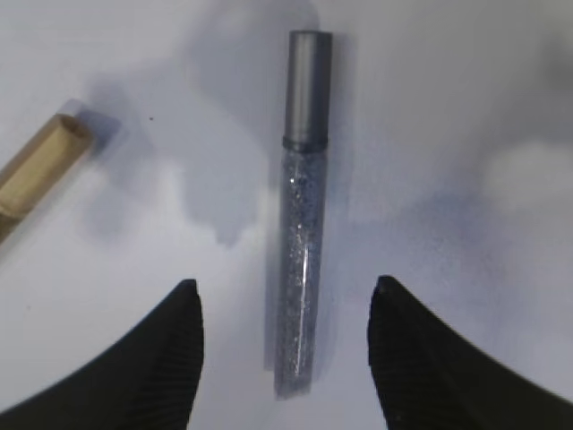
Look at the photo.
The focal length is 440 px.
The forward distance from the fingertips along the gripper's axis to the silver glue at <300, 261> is 2 cm.
